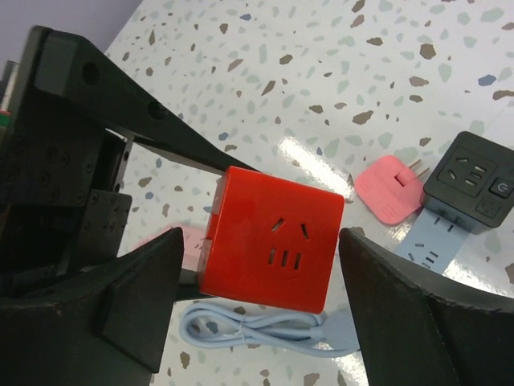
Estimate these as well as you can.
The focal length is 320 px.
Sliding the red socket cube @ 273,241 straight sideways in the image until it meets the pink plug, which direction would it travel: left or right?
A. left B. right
B
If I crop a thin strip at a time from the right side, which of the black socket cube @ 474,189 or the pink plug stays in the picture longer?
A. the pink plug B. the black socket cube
A
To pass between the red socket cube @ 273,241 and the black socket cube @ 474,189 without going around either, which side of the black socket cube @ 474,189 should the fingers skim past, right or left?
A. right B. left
B
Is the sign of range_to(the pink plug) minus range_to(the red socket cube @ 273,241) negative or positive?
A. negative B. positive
B
